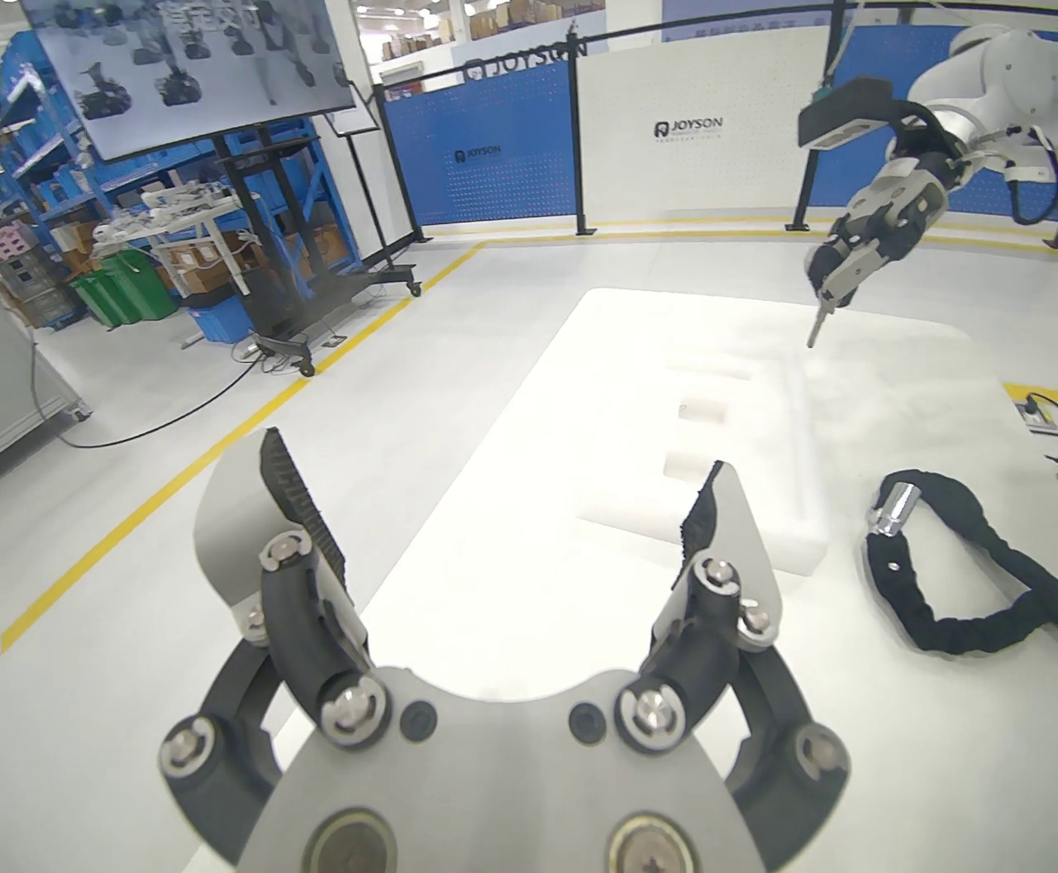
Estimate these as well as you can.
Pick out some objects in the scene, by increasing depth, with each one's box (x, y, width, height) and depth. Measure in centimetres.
white partition panel: [578, 27, 249, 196], 228.8 cm
cardboard box: [183, 263, 48, 30], 236.3 cm
cardboard box: [168, 231, 77, 38], 237.9 cm
blue plastic bin: [188, 295, 64, 49], 239.3 cm
cardboard box: [286, 224, 62, 55], 275.1 cm
blue partition panel: [386, 62, 189, 163], 284.8 cm
green plastic bin: [102, 250, 75, 70], 290.1 cm
cardboard box: [508, 0, 28, 24], 302.0 cm
green plastic bin: [69, 271, 73, 56], 308.2 cm

